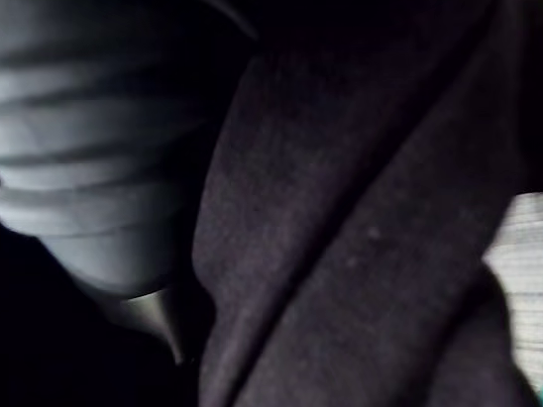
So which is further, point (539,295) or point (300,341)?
Point (539,295) is more distant.
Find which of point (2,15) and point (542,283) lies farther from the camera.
Point (542,283) is more distant.
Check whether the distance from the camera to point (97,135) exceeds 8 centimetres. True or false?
False.
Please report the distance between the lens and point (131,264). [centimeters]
Point (131,264) sits about 6.7 centimetres away.
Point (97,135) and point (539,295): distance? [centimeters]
Close to 72.3 centimetres.
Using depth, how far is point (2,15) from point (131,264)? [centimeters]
About 4.9 centimetres apart.
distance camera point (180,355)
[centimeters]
Roughly 7.7 centimetres from the viewpoint.
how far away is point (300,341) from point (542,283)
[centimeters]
Roughly 68.4 centimetres.
